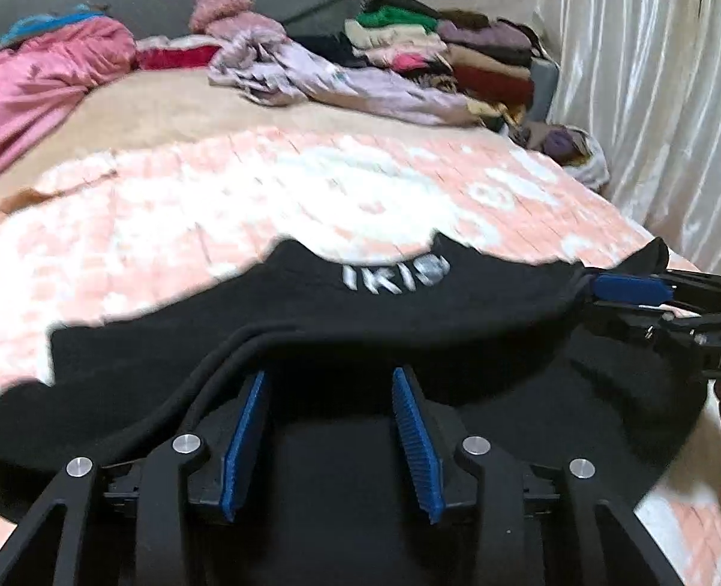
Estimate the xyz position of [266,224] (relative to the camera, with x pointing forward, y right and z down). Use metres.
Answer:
(0.307, -0.081, -0.060)

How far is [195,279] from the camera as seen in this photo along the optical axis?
0.235 m

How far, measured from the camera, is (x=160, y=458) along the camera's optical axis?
67 millimetres

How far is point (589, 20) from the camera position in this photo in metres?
1.200

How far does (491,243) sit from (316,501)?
308 mm

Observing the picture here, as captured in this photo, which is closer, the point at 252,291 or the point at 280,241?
the point at 252,291

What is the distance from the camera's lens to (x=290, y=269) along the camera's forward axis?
225mm

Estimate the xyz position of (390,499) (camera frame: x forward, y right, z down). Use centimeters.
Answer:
(12.3, 1.3, 7.7)

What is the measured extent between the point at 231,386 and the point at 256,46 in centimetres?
101.4

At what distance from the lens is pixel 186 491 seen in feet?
0.201

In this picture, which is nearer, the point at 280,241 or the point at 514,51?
the point at 280,241

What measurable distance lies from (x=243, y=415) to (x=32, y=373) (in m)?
0.163

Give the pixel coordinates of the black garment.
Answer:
(394, 321)

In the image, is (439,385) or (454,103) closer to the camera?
(439,385)

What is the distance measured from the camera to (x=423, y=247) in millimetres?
327

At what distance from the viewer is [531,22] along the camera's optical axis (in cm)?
156.0

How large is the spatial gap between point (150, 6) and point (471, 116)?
1576 millimetres

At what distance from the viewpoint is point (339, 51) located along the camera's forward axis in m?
1.511
